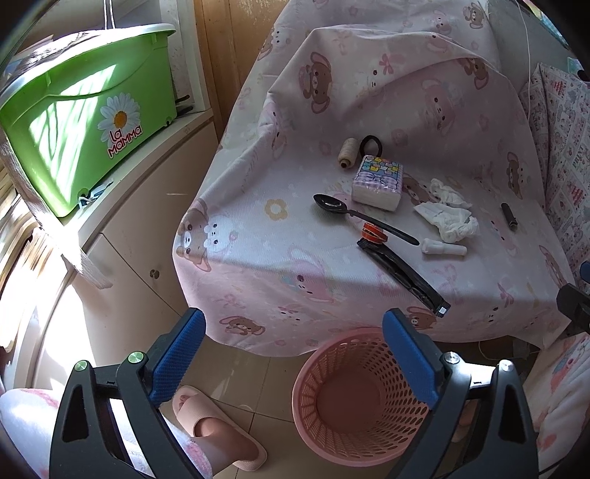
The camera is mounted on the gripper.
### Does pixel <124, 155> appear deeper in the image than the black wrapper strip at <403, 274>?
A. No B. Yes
B

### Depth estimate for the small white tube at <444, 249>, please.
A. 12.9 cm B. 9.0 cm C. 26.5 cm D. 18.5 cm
D

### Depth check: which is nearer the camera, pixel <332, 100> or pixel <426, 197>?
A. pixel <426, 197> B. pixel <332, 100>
A

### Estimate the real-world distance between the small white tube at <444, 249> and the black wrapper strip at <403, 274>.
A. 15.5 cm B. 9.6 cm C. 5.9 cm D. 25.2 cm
C

